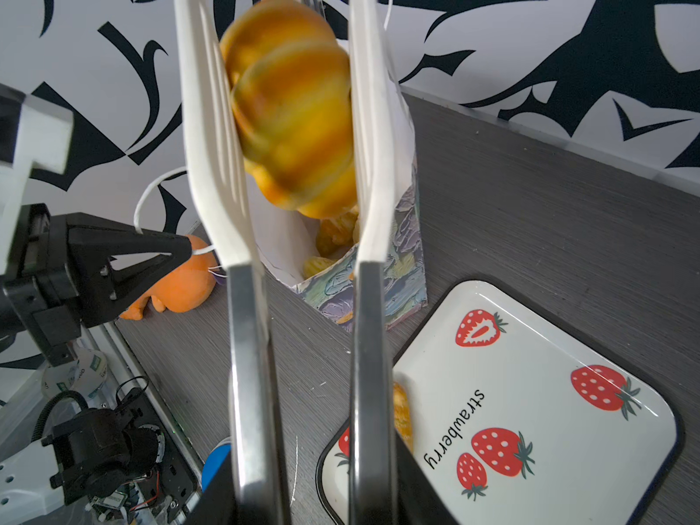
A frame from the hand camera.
From the camera, how far is the surface at (666, 493)?
33.7 cm.

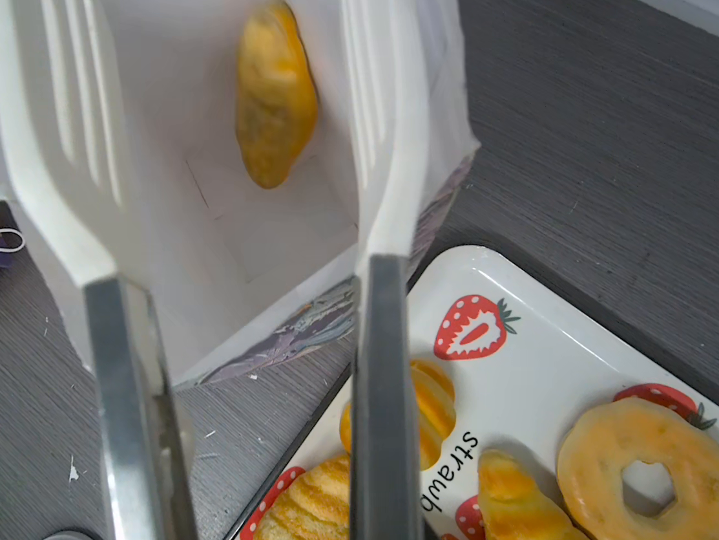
From the camera, how far is the surface at (442, 521)?
35.0 cm.

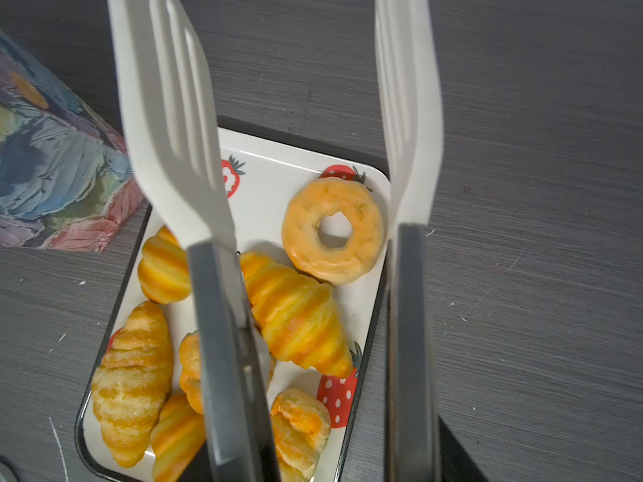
From the camera, how far is the surface at (487, 131)?
34.9 cm.

